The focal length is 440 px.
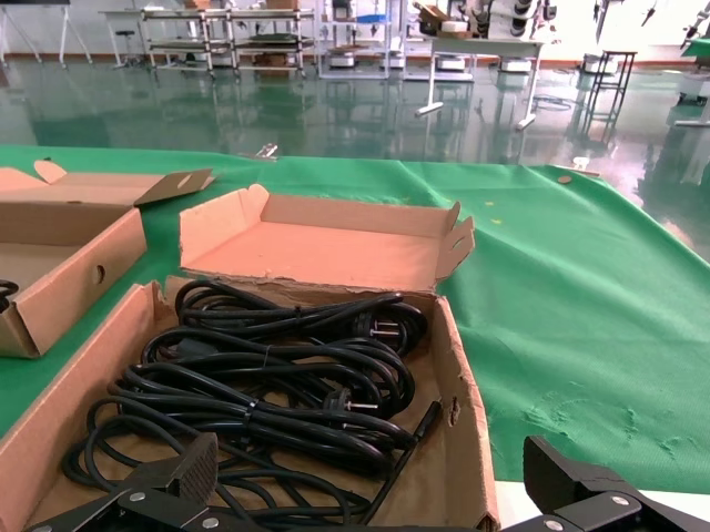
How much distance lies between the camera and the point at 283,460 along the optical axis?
0.273 meters

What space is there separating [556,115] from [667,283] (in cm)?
346.2

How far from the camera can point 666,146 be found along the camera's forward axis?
2.857 m

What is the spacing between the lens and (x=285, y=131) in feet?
10.297

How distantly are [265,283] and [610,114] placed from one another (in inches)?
155.44

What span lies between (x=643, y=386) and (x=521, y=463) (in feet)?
0.416

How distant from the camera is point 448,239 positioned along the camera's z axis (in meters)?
0.479

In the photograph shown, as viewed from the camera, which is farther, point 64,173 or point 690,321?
point 64,173

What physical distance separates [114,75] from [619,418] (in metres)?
5.198

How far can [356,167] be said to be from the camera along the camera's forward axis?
712 mm

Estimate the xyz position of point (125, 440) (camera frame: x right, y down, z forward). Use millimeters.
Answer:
(-156, 117, 291)

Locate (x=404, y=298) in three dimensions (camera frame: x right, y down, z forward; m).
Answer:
(0.038, 0.025, 0.349)

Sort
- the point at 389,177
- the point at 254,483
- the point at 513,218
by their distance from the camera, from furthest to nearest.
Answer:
1. the point at 389,177
2. the point at 513,218
3. the point at 254,483

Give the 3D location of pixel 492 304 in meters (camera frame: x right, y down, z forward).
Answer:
(0.127, 0.035, 0.410)

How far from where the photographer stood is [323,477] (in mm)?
264

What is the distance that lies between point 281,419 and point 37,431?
140mm

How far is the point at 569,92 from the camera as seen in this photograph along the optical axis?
3.891 m

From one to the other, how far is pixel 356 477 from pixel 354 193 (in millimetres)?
442

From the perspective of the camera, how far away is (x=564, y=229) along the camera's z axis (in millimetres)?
529

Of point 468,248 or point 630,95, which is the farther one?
point 630,95

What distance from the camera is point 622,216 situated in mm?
551

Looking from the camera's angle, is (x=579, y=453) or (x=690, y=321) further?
(x=690, y=321)

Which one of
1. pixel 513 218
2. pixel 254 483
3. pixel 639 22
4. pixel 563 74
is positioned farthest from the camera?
pixel 563 74
